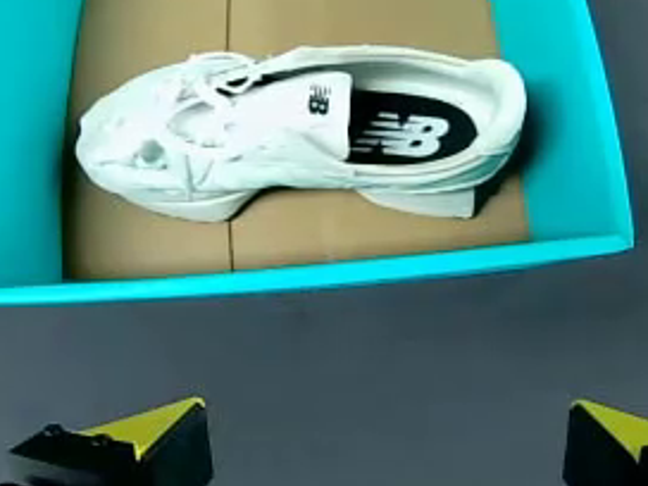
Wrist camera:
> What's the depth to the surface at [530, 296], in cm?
Approx. 33.6 cm
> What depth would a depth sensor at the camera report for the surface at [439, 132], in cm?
Approx. 29.7 cm
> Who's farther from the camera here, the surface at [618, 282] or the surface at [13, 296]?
The surface at [618, 282]
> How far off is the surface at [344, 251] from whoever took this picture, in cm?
Approx. 34.6 cm
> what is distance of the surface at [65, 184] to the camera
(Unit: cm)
Approx. 36.9 cm
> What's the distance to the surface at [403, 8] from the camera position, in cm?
Approx. 35.6 cm
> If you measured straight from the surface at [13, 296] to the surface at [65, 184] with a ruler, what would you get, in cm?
Approx. 17.1 cm
